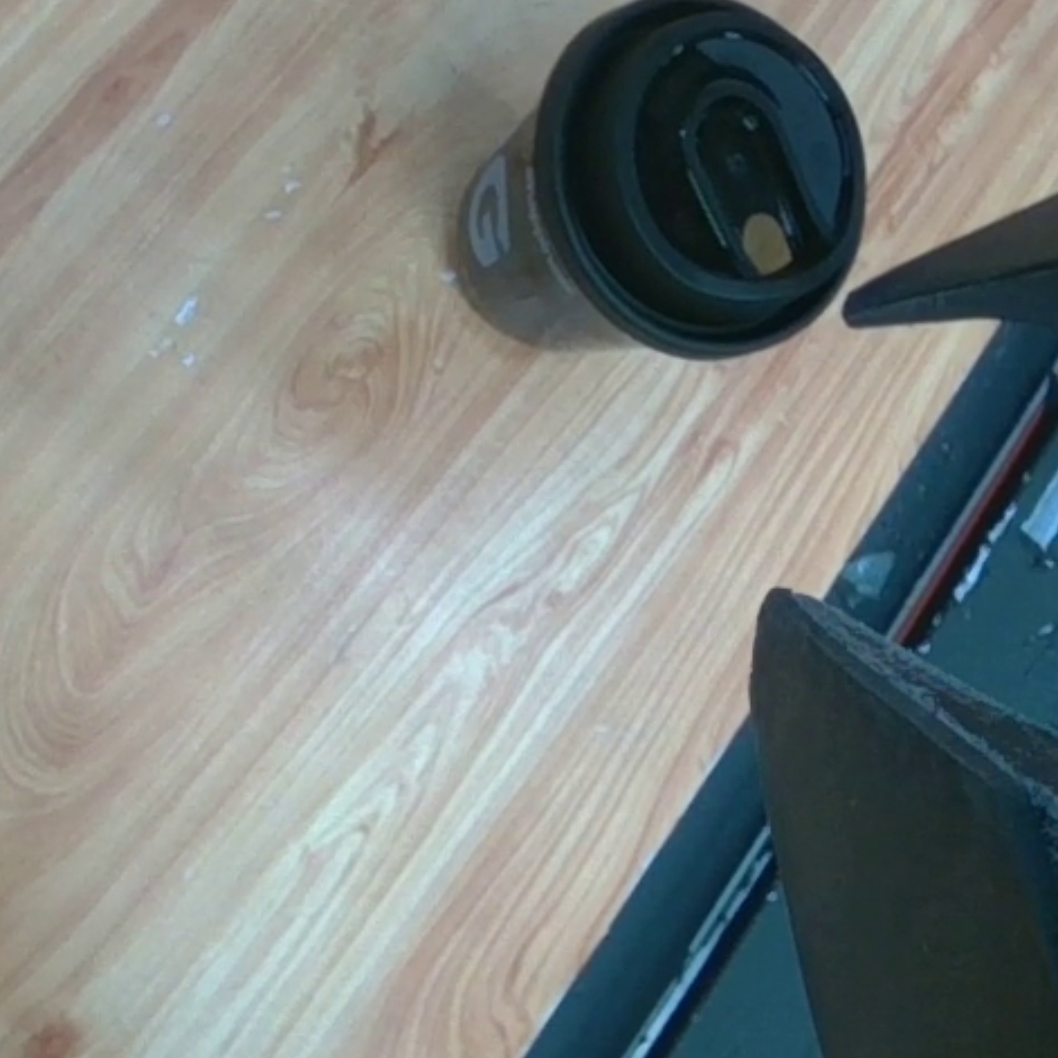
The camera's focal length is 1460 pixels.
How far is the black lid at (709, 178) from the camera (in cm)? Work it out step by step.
Actual span ≈ 8.7 cm
Opposite edges: (643, 0), (770, 342)
Apparent span = √((770 − 643)² + (342 − 0)²) = 365 px
Depth = focal length × actual span / apparent span = 1460 × 8.7 / 365 = 34.8 cm
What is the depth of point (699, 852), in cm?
45.2
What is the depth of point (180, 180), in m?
0.41
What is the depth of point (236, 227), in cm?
41.3
